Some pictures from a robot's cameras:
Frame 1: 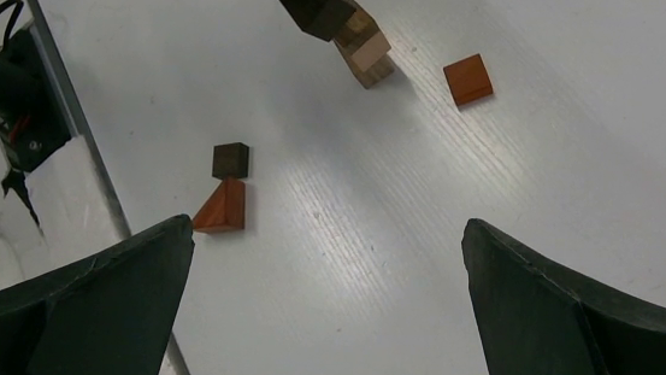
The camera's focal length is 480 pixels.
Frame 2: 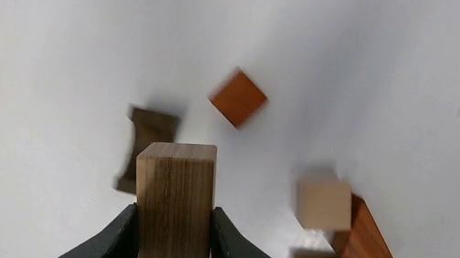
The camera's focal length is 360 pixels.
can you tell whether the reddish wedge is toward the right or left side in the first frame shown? Left
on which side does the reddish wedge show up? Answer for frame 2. Right
